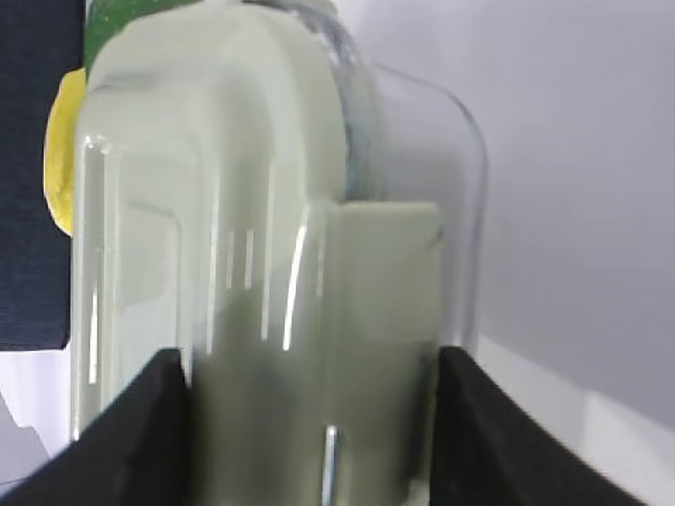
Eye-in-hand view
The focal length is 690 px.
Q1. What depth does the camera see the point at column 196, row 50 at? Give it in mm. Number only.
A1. 110

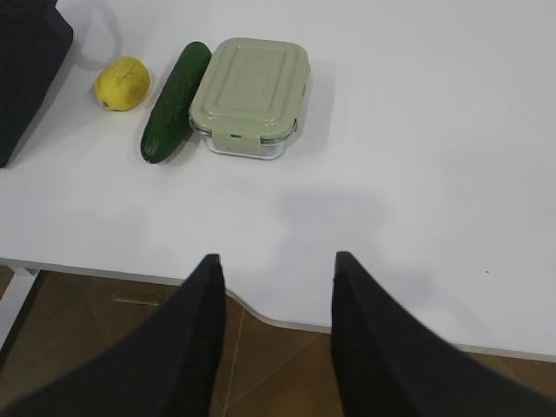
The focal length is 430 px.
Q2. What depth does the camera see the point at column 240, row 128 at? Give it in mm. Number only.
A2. 401

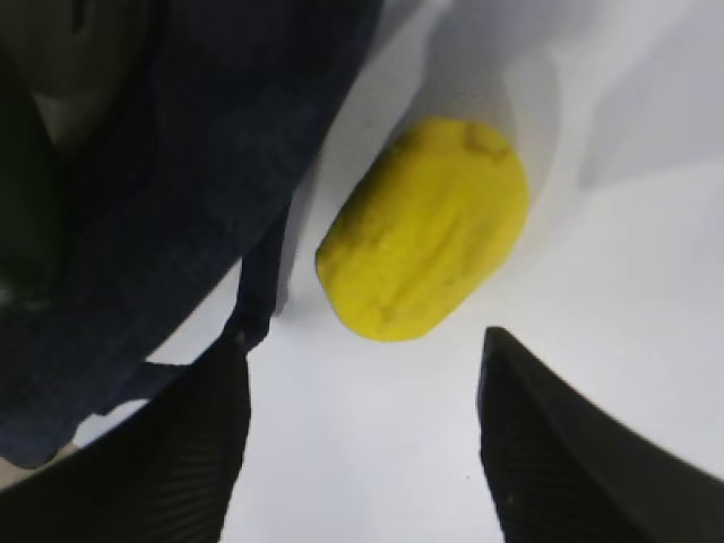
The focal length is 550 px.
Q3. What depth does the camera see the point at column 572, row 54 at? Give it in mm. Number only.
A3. 164

